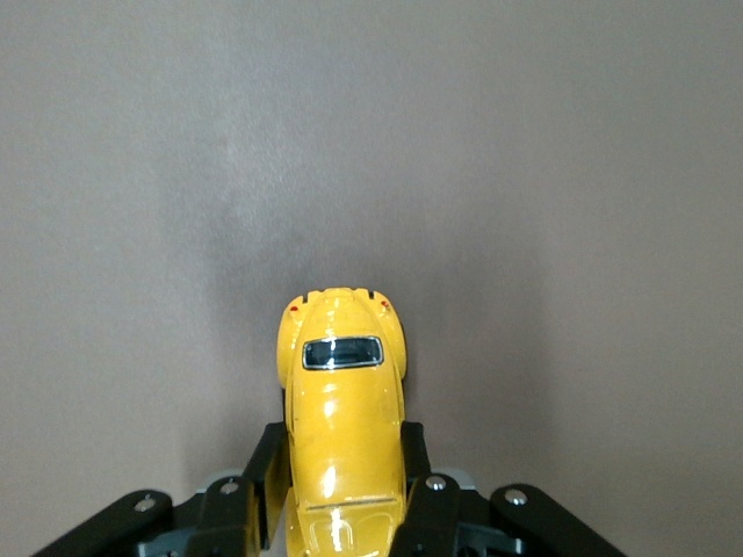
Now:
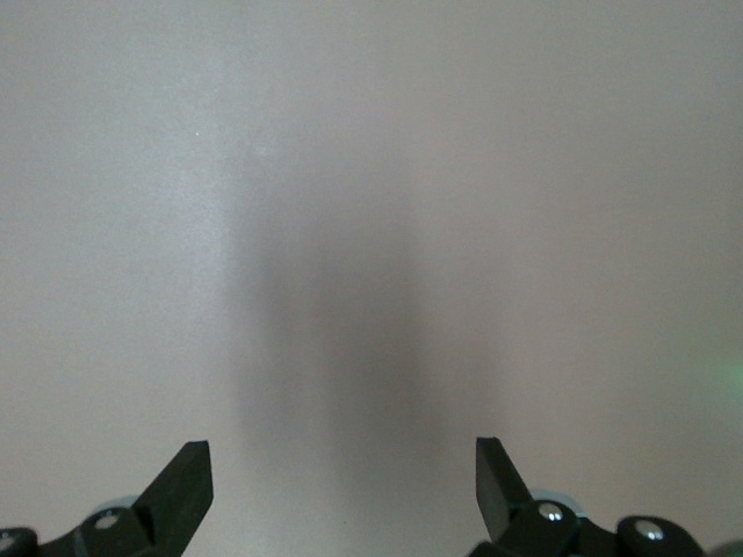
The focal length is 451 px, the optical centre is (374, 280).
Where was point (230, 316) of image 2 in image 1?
[33, 273]
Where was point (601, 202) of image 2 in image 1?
out of view
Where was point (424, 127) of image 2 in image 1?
out of view
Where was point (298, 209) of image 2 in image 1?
[181, 59]
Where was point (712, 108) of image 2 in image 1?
out of view
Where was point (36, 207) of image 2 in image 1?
out of view
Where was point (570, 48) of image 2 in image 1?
out of view
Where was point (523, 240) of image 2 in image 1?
[654, 137]
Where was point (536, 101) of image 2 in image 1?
out of view
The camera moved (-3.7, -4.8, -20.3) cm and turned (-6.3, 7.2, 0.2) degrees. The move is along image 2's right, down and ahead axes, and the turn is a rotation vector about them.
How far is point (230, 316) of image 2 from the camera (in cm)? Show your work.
Match in image 1: (33, 273)
Lens distortion: small
With the camera's turn undone = (33, 273) rotated by (6.3, -7.2, -0.2) degrees = (-70, 221)
Parallax in x = -70 - 230 = -300 px
Pixels from centre = -70 - 374 = -444 px
Depth = (focal length * move right - pixels from centre * move ahead) / parallax = (451 * (-3.7) - (-444) * (-20.3)) / (-300) = (-1668.7 - 9013.2) / (-300) = -10681.9 / (-300) = 35.6 cm
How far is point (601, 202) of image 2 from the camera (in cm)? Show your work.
Match in image 1: out of view, so can't triangulate
Depth: about 41.4 cm
